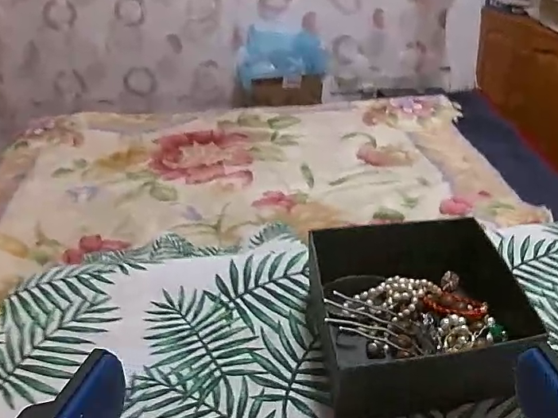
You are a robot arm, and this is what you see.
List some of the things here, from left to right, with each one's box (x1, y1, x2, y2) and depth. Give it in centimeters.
cardboard box: [236, 75, 323, 106], 189.6 cm
blue plastic bag: [238, 24, 327, 90], 200.5 cm

